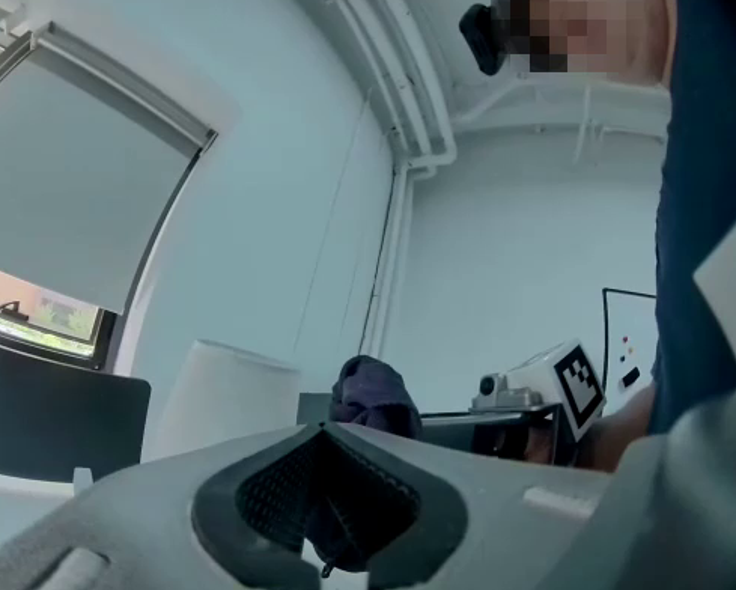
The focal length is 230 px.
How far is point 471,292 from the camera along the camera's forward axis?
1.435 m

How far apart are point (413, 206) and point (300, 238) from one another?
127.9 centimetres

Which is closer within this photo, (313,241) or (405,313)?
(313,241)

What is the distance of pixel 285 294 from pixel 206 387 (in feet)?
2.040

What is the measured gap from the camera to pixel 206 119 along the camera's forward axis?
1.728 ft

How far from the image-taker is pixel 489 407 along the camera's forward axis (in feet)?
0.567

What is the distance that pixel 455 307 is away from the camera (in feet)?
4.715

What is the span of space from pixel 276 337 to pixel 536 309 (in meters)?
1.452

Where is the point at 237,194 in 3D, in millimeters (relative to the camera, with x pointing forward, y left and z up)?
(546, 355, 289)

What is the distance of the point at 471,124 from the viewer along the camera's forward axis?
5.810 ft

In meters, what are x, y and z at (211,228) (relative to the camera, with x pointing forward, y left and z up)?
(0.486, 0.390, 0.179)

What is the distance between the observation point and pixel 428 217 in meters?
1.723

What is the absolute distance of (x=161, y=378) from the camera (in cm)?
36.5

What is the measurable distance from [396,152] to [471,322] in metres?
1.381

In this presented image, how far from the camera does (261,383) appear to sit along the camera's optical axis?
16.8cm

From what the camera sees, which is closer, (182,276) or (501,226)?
(182,276)

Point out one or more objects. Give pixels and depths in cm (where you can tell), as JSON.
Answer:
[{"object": "cloth", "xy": [371, 390]}, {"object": "shade", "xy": [225, 398], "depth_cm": 15.0}]

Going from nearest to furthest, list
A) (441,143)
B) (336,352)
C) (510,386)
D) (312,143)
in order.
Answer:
(510,386)
(312,143)
(336,352)
(441,143)
